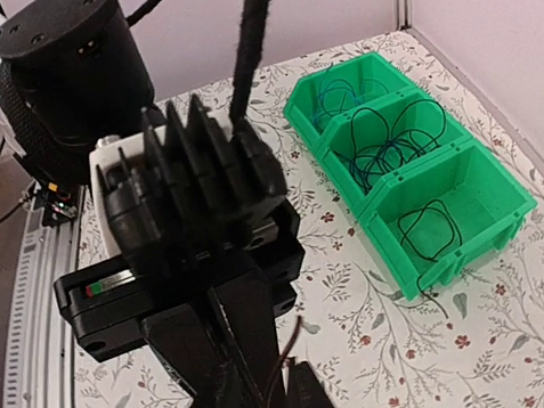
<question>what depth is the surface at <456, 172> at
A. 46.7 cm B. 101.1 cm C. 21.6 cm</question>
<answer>A</answer>
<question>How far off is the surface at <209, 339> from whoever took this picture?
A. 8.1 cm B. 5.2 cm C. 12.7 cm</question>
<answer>C</answer>
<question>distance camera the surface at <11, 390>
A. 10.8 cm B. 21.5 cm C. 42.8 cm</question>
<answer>C</answer>
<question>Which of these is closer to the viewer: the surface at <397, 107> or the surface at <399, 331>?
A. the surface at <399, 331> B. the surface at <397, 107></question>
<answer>A</answer>
